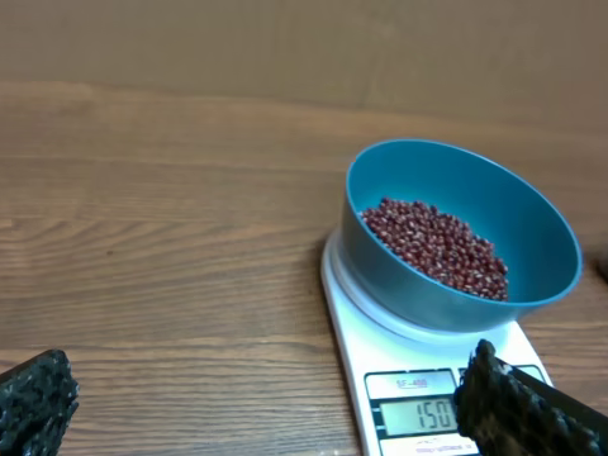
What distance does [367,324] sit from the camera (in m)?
0.31

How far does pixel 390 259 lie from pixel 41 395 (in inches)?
7.94

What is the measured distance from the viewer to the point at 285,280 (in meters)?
0.35

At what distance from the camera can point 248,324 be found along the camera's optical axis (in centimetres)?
31.1

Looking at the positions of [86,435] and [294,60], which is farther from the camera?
[294,60]

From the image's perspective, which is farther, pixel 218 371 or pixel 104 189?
pixel 104 189

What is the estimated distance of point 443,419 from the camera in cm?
27.4

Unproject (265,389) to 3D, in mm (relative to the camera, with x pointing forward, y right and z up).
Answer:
(277, -27, -110)

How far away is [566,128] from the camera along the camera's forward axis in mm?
726

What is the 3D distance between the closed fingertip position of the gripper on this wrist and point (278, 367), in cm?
20.7

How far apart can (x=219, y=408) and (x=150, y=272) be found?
123 millimetres

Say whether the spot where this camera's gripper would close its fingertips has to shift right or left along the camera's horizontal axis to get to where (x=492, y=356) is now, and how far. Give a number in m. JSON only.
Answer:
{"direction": "right", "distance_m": 0.049}

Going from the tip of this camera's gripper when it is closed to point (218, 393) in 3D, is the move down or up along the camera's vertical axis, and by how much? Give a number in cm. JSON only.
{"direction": "down", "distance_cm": 7.5}

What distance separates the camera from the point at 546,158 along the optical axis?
2.050ft

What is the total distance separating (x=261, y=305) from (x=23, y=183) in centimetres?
25.1

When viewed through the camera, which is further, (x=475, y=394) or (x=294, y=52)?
(x=294, y=52)

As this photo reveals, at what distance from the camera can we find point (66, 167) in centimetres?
38.9

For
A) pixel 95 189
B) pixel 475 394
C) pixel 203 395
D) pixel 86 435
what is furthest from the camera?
pixel 95 189

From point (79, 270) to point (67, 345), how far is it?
0.216ft

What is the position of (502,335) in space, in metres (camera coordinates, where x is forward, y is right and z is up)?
(0.331, 0.155, -0.084)

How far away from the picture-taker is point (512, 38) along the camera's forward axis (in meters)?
0.59

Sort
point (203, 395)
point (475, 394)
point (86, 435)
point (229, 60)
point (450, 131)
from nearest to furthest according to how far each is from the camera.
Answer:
point (475, 394), point (86, 435), point (203, 395), point (229, 60), point (450, 131)

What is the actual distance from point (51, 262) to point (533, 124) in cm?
73.4

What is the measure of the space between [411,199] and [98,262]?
0.901ft

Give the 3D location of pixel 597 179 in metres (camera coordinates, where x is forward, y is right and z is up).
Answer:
(0.612, 0.418, 0.070)

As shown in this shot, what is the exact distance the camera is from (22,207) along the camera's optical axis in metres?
0.34

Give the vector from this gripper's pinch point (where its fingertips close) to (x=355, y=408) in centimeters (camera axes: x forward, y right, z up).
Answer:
(17.5, 4.0, -8.4)
